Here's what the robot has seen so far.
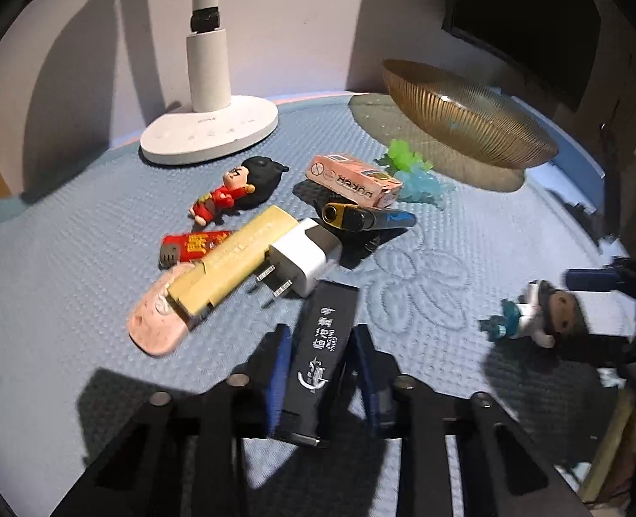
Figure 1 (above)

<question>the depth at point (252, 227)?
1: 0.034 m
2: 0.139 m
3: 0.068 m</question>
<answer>2</answer>
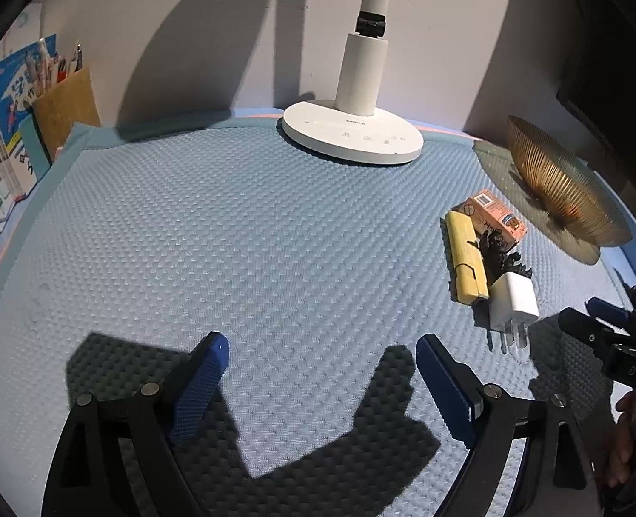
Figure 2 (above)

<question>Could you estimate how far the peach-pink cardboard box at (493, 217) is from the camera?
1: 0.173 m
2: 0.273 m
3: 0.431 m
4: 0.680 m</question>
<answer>1</answer>
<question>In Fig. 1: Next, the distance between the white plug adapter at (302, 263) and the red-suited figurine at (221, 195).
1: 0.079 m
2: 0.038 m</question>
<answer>1</answer>
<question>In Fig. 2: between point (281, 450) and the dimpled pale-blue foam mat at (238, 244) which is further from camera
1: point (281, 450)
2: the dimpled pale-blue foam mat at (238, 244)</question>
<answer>2</answer>
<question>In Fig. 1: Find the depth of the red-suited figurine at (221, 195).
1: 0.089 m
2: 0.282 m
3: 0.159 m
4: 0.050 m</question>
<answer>3</answer>
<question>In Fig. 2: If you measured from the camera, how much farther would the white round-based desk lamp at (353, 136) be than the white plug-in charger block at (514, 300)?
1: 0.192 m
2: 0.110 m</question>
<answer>2</answer>
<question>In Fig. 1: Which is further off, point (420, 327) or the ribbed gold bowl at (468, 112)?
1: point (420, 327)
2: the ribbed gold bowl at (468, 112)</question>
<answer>2</answer>
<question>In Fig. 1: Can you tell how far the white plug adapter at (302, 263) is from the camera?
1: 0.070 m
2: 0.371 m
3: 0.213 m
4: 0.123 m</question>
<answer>4</answer>
